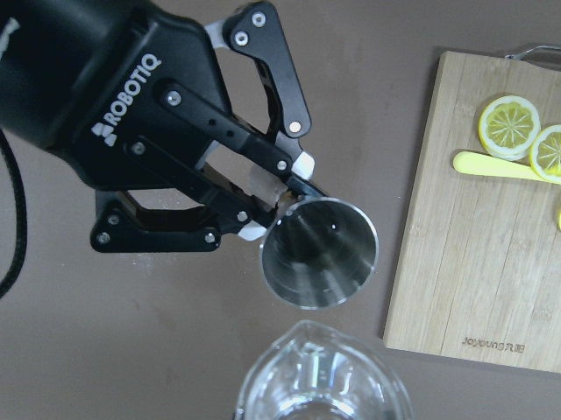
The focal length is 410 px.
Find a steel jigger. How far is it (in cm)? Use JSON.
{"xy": [319, 254], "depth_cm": 18.8}
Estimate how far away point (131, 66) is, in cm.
15.8
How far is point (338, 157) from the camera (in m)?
0.44
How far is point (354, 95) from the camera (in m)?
0.43
